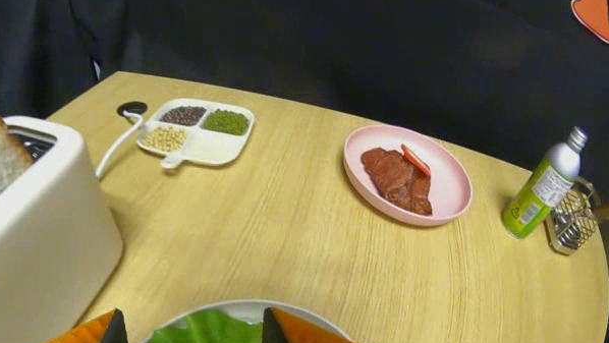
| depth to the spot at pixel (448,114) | 0.655 metres |
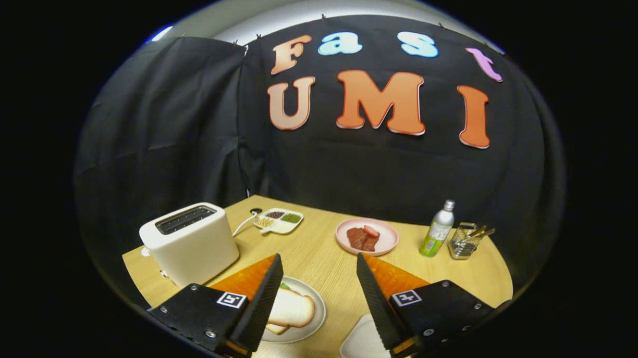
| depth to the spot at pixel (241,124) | 1.026 metres |
